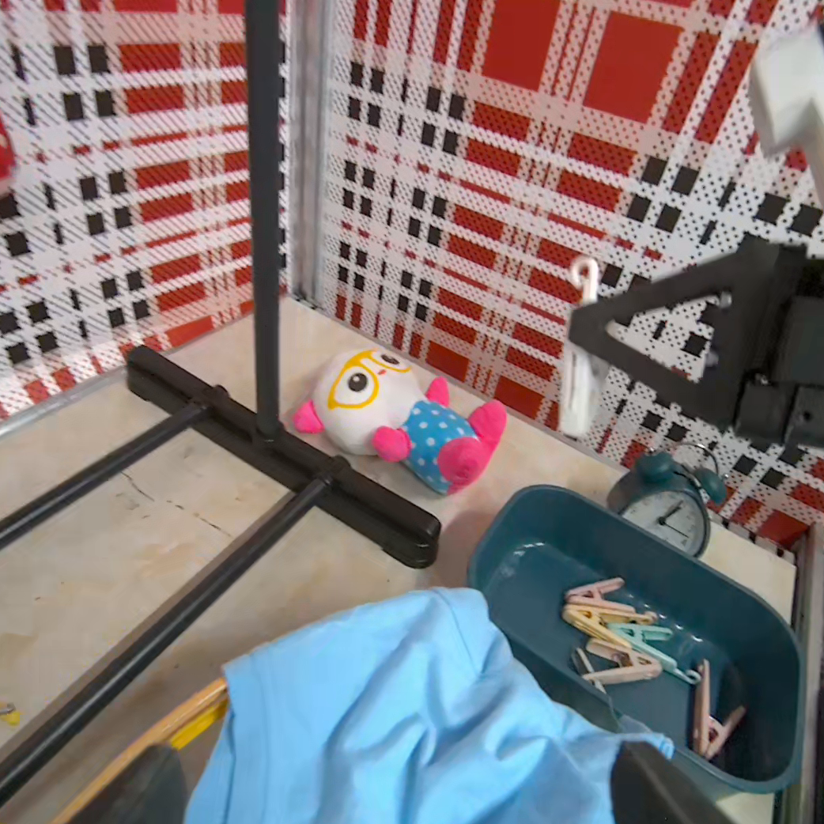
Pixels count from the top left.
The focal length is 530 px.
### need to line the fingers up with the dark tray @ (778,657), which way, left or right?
Right, I think.

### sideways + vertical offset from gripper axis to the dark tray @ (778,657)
Move 11.8 inches right and 8.7 inches down.

